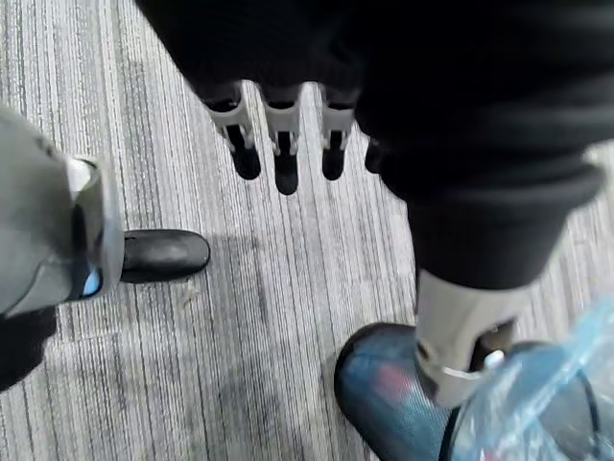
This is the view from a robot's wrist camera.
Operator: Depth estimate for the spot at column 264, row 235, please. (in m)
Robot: Approx. 0.43 m.
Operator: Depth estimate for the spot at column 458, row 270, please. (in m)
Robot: Approx. 0.06 m.
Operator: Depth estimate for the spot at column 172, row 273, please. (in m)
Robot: Approx. 0.36 m.
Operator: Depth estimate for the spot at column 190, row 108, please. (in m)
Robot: Approx. 0.41 m.
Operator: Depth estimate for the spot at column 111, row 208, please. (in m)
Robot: Approx. 0.12 m.
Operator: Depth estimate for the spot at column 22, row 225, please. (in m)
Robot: Approx. 0.08 m.
